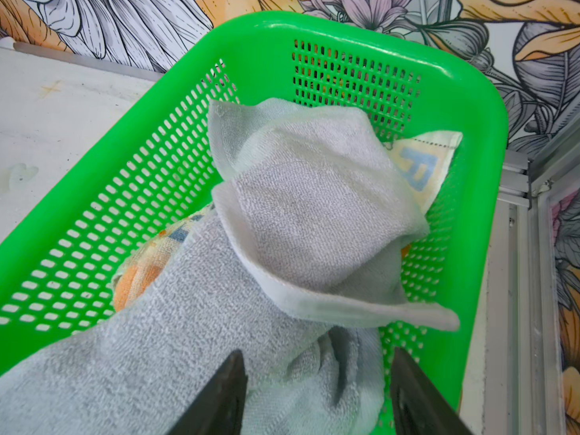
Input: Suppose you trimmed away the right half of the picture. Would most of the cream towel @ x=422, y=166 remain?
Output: no
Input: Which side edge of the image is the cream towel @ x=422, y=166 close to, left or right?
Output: right
